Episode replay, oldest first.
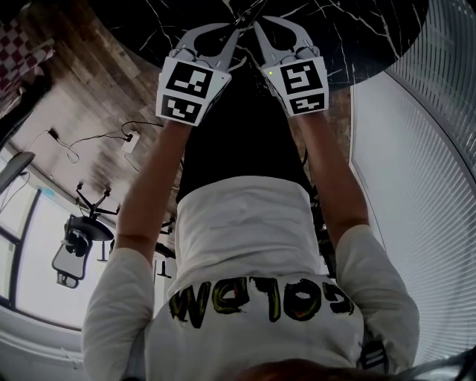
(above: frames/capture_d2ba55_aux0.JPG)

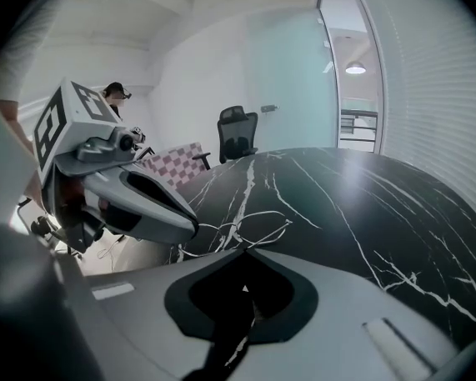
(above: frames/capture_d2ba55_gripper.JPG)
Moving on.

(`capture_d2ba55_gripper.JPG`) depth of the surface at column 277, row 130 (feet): 4.7
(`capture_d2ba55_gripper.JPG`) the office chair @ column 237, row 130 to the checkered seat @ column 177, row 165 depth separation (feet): 0.6
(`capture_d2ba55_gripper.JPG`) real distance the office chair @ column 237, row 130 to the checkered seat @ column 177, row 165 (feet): 2.5
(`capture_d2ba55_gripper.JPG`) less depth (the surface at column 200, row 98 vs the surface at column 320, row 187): surface at column 320, row 187
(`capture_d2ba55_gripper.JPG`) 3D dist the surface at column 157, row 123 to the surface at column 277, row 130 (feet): 7.6
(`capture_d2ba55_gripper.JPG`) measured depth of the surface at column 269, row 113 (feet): 4.5
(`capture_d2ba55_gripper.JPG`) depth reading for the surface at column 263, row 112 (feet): 4.5
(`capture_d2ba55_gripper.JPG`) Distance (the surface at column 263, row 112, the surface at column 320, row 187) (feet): 4.9
